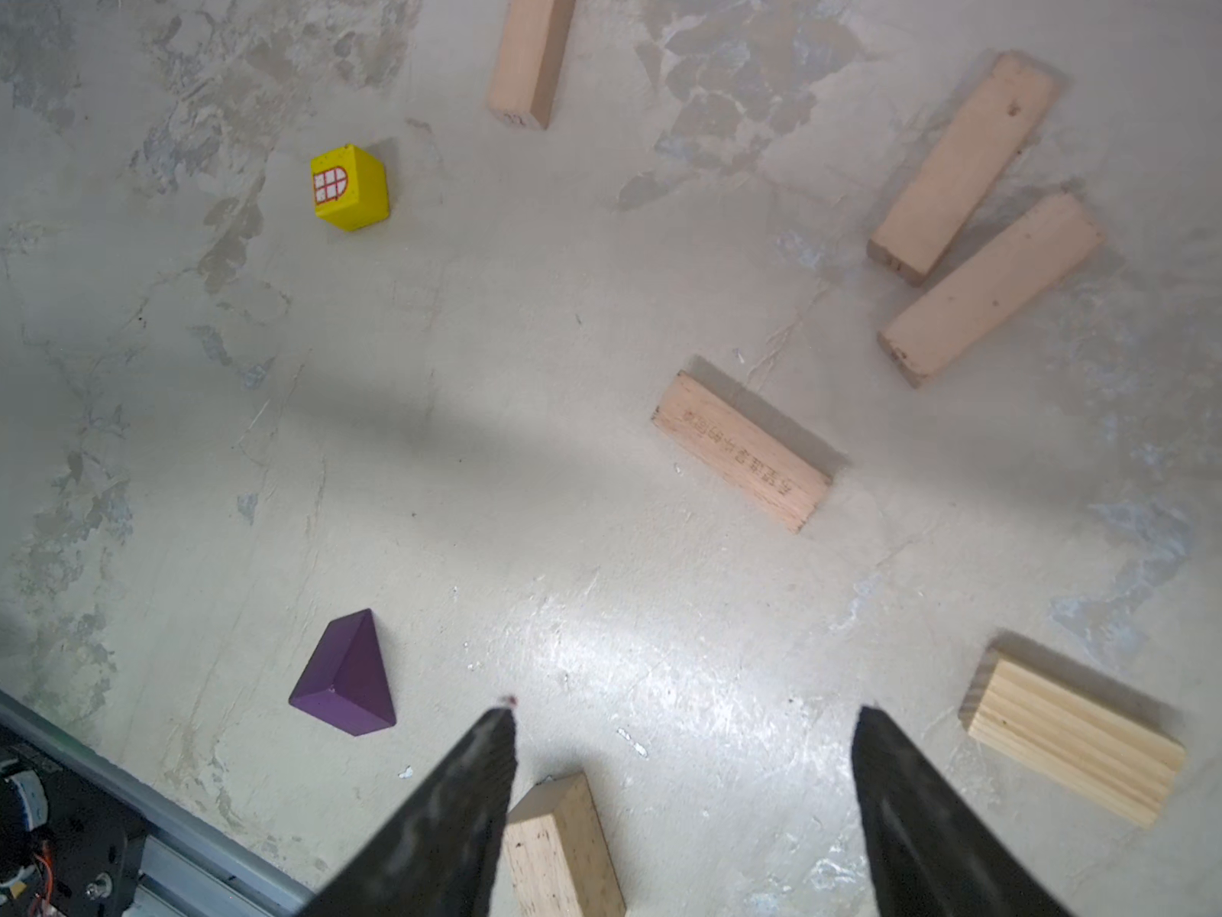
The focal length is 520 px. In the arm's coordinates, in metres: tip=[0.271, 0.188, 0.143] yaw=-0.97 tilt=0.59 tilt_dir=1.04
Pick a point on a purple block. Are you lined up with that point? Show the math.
Purple block: pixel (344, 695)
Where the gripper would land: (764, 598)
Gap right in the image ≈ -0.197 m
Gap up in the image ≈ -0.047 m
Image right, in the arm's axes = (cos(yaw), sin(yaw)) = (cos(-0.97), sin(-0.97)) = (0.565, -0.825)
Image up, in the arm's axes = (-sin(yaw), cos(yaw)) = (0.825, 0.565)
Move = gap right · image right + gap up · image up = -0.197 · (0.565, -0.825) + (-0.047) · (0.825, 0.565) = (-0.150, 0.136) m
Goal = tip + move = (0.271, 0.188) + (-0.150, 0.136) = (0.121, 0.324) m
Length of the move = √((-0.150)² + 0.136²) = 0.202 m
Lined up (within 0.02 m)? 0.202 ≥ 0.02, so no
